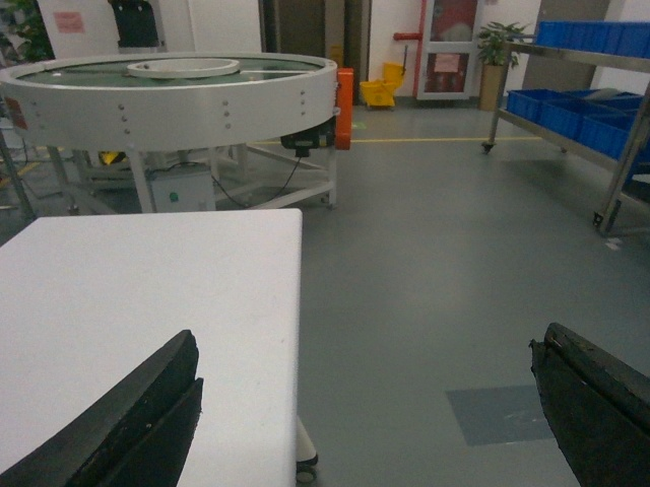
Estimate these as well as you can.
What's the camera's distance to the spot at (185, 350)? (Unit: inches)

About 3.6 inches.

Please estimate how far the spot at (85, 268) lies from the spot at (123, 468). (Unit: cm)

Approximately 62.7 centimetres.

